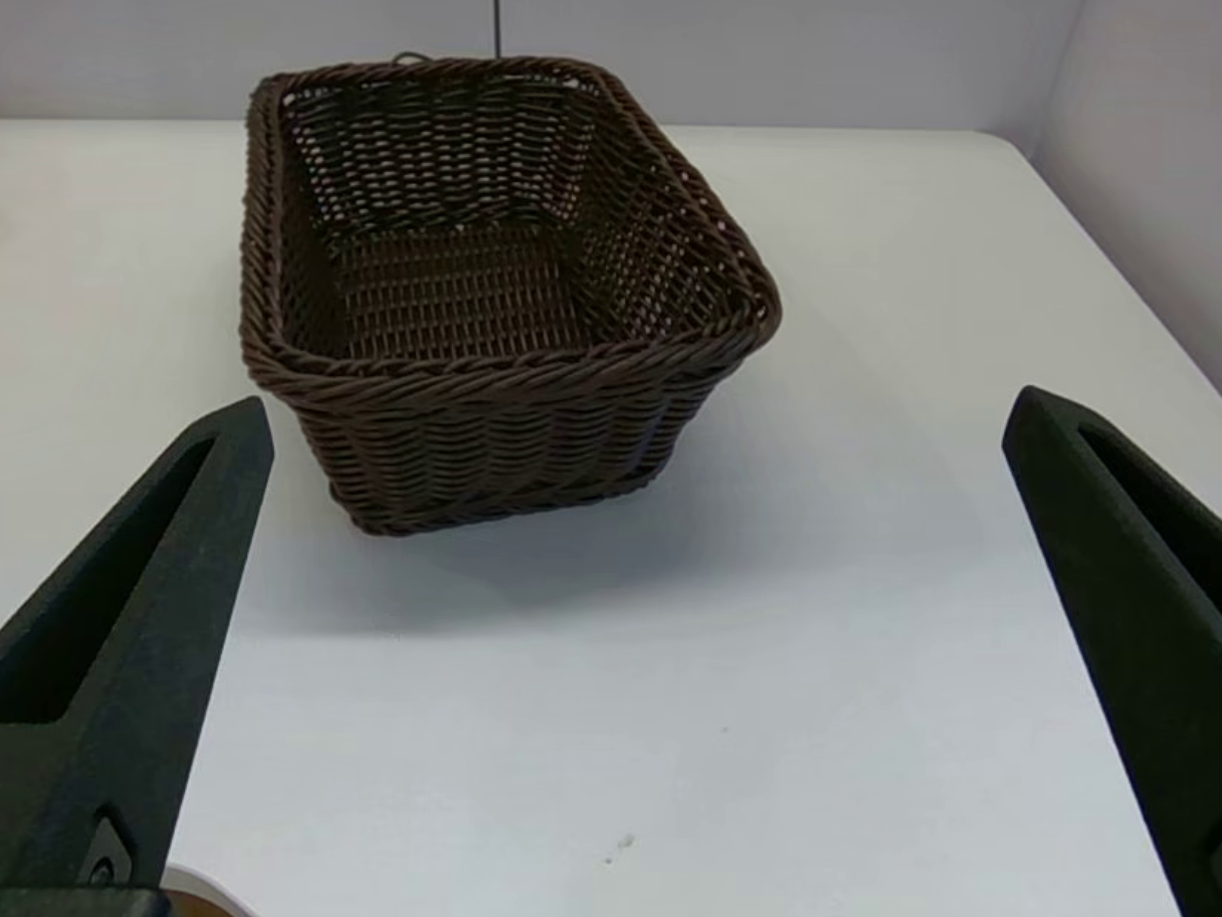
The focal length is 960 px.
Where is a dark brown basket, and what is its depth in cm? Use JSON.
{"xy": [488, 280], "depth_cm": 53.7}
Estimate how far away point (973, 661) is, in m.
0.34
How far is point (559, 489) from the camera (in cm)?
39.1
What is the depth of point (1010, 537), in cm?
39.0
